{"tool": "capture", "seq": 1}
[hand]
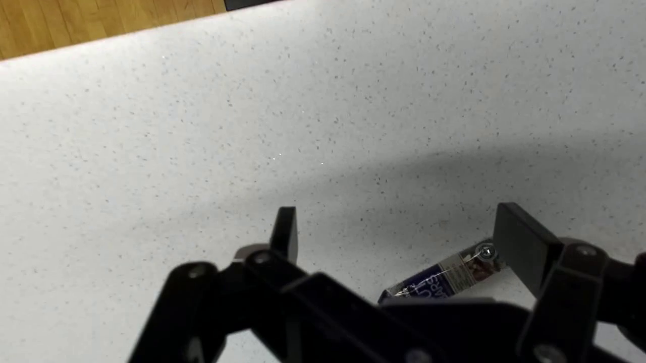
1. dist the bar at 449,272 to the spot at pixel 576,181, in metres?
approximately 0.149 metres
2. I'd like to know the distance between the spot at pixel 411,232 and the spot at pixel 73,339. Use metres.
approximately 0.391 metres
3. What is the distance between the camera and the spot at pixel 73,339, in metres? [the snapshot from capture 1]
approximately 0.412 metres
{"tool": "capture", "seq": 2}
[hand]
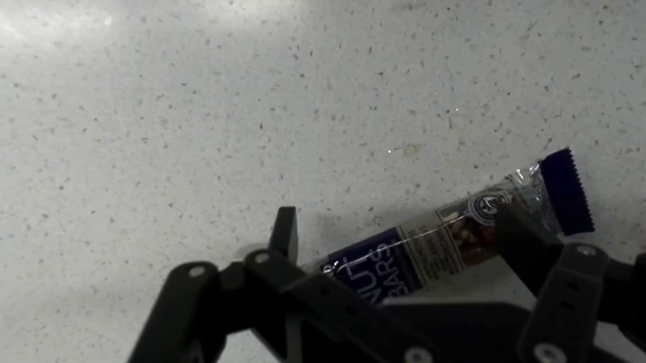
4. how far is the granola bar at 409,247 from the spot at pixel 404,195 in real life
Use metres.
approximately 0.029 metres
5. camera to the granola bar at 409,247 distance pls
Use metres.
approximately 0.185 metres
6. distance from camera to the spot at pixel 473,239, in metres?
approximately 0.185 metres
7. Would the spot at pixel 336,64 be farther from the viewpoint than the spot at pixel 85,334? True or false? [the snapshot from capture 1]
false
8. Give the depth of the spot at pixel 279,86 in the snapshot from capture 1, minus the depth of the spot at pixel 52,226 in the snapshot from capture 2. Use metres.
0.125 metres
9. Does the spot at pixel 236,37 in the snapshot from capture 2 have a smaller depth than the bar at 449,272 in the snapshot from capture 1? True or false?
true
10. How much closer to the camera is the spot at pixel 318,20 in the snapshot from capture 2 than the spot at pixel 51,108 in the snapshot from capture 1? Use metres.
0.160 metres
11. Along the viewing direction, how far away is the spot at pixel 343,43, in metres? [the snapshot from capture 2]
approximately 0.189 metres
